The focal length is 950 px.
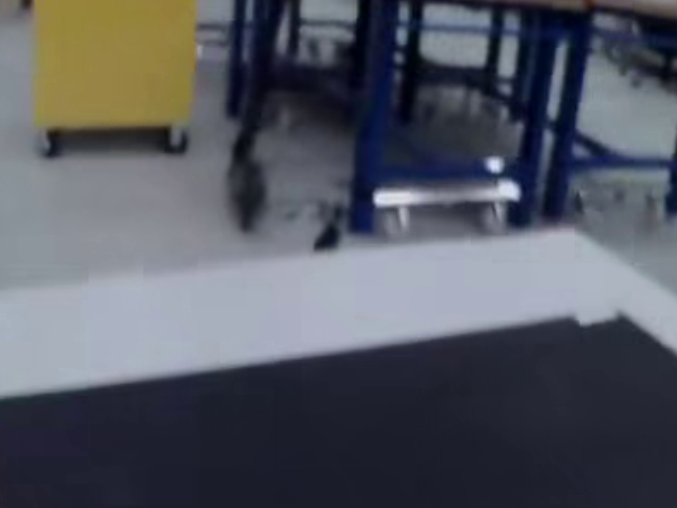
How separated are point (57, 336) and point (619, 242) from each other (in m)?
3.115

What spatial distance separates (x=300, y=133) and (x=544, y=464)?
12.661 ft

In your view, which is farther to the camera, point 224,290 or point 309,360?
point 224,290

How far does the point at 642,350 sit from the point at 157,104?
10.536ft

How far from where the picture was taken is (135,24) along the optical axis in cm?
371.0

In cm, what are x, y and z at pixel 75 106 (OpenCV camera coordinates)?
(-110.8, -63.3, 380.2)

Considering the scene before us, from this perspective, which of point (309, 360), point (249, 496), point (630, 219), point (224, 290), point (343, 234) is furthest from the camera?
point (630, 219)

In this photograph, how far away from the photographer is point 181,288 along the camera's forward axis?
3.358 feet

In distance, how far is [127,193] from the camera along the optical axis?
3.580 m

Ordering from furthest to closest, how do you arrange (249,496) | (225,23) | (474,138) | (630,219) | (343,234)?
1. (225,23)
2. (474,138)
3. (630,219)
4. (343,234)
5. (249,496)

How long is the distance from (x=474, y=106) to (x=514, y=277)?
4.214 m

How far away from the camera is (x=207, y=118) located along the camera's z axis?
4.589 m

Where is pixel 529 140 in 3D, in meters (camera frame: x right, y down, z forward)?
(0.795, -0.479, 3.852)

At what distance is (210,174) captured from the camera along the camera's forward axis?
3.884 meters

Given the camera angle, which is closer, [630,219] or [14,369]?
[14,369]

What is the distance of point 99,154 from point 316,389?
332.2 cm

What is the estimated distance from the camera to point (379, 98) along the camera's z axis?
3.407m

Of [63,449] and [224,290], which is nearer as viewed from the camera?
[63,449]

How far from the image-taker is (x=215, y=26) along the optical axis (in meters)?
6.290

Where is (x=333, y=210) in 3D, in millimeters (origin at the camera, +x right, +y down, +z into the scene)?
(-20, -167, 3619)

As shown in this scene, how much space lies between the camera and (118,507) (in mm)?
670

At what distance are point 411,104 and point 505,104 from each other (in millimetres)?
523

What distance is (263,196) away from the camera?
11.779 feet
